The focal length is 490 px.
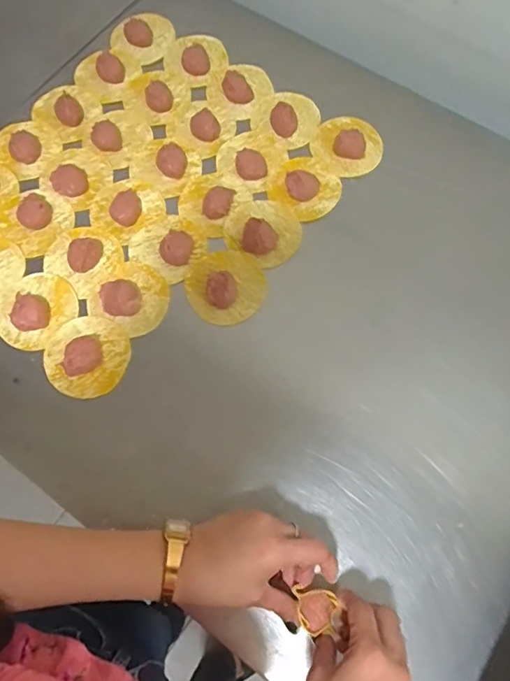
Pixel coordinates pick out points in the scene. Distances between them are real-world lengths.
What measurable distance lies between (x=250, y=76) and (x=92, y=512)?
0.527 metres

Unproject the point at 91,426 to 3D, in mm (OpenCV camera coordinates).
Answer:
(-159, 84, 479)

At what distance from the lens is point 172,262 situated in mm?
521

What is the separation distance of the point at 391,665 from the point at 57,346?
0.399 meters

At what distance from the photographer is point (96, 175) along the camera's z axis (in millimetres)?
570

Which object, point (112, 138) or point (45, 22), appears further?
point (45, 22)

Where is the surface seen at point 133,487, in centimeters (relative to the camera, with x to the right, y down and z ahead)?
(-11.3, 13.7, 45.8)

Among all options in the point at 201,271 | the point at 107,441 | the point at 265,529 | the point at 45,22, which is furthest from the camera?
the point at 45,22

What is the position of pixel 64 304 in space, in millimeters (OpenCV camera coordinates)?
(-201, -38, 518)

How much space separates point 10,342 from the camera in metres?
0.503

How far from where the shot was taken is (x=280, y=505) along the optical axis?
0.445m

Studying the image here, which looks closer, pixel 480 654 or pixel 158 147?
pixel 480 654

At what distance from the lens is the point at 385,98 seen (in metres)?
0.641

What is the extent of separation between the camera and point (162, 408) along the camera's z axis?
0.485 metres

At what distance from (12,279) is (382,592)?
1.566 ft

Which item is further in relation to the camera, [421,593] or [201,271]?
[201,271]

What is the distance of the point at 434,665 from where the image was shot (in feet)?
1.329

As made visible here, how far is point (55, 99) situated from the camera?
58.9 cm

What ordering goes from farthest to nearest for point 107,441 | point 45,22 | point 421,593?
point 45,22
point 107,441
point 421,593

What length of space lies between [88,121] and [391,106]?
1.254 feet

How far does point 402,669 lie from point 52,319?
431 millimetres

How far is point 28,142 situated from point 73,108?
6.8 cm

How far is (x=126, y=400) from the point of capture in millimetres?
487
